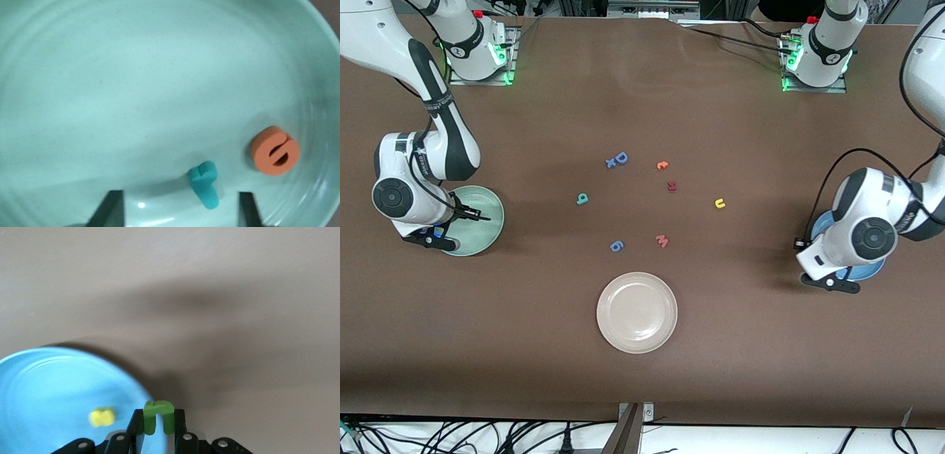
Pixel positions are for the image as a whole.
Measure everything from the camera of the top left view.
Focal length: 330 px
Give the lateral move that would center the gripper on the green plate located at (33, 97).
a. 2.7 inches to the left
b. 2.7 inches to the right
a.

